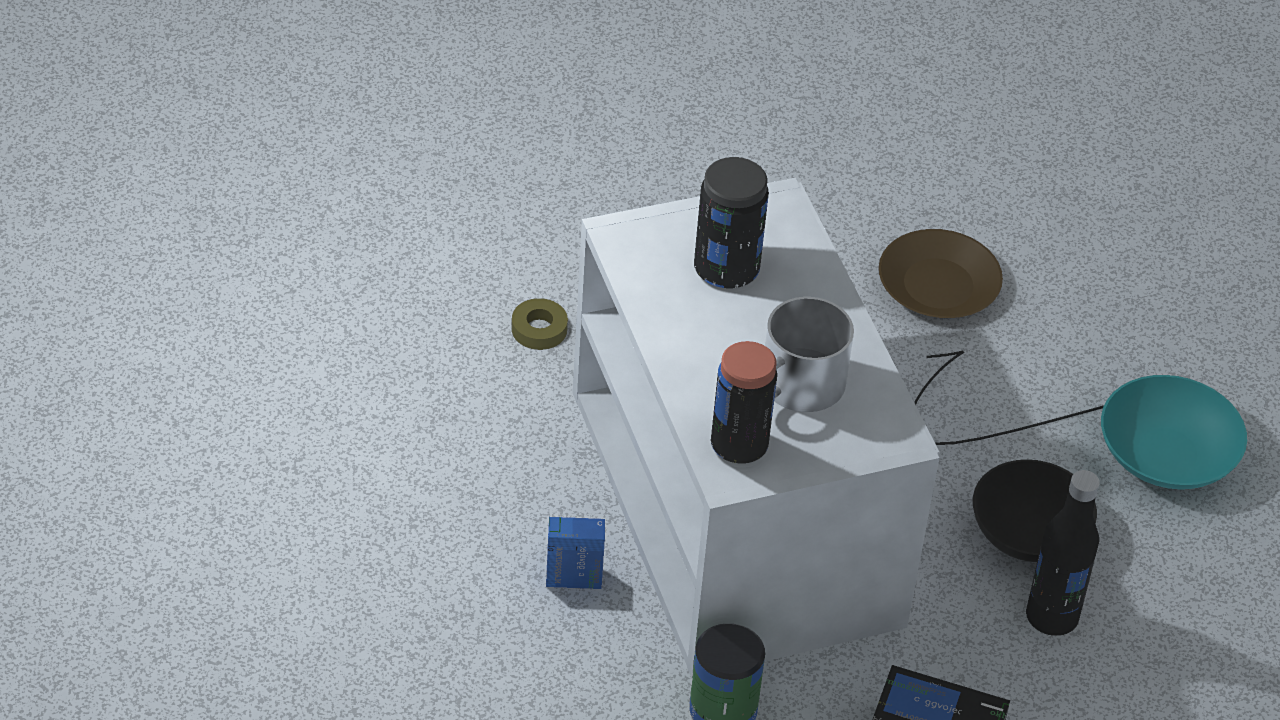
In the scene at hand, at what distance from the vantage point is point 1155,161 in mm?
3937

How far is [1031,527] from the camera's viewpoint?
11.497 feet

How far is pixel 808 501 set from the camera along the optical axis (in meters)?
3.171

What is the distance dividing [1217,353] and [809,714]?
761 mm

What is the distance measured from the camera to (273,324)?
3.662 meters

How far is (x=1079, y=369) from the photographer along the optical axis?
368.2cm

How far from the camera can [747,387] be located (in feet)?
10.104

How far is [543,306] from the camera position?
3.680m

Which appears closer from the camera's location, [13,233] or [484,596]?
[484,596]

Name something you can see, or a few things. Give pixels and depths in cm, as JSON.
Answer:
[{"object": "jar", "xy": [731, 222], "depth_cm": 325.8}, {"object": "plate", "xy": [940, 273], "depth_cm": 377.4}]

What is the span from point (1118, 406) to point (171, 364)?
3.670 ft

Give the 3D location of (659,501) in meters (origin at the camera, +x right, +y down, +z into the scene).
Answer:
(0.021, 0.154, 3.321)

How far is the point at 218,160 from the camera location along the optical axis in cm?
384.8

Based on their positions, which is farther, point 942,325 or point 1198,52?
point 1198,52

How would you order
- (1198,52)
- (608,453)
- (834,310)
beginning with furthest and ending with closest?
1. (1198,52)
2. (608,453)
3. (834,310)

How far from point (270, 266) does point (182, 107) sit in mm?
308

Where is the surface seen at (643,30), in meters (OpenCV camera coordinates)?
(0.005, -0.437, 4.057)

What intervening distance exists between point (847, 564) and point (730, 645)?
157 millimetres
